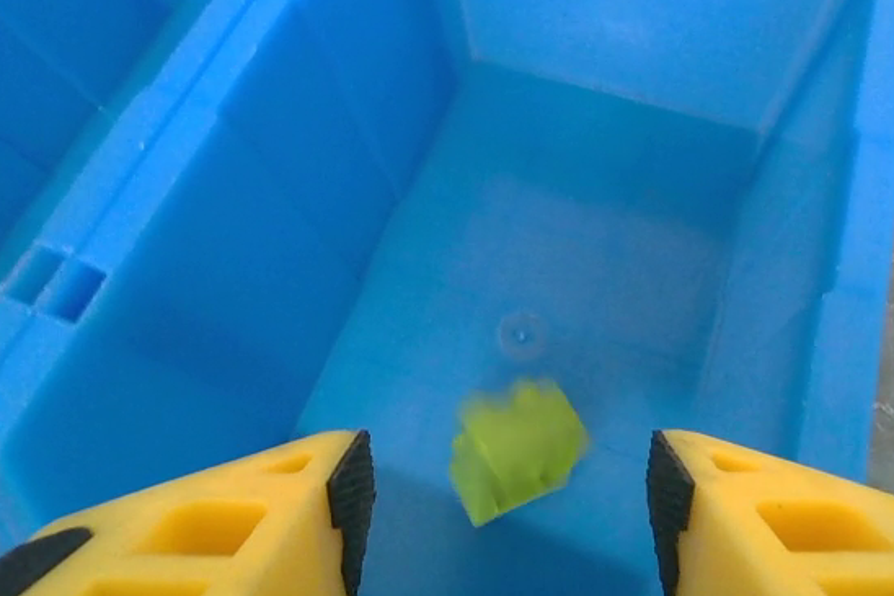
Forward distance along the gripper's axis, fingertips to the green lego at pixel 521,441 in inches? Leave out the unit. 2.6
